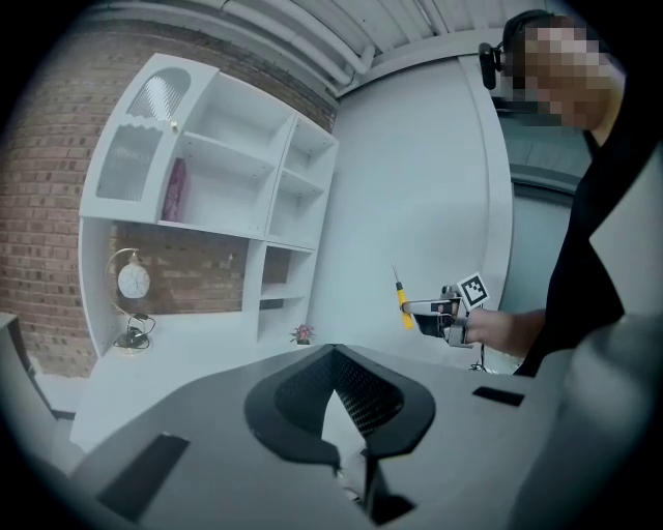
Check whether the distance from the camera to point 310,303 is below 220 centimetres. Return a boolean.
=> true
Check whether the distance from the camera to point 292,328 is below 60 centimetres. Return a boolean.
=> false
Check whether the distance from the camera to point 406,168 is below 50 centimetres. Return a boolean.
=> false
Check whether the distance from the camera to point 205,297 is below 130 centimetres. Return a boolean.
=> true
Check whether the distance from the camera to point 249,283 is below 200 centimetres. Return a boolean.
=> true
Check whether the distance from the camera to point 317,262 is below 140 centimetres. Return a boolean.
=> true
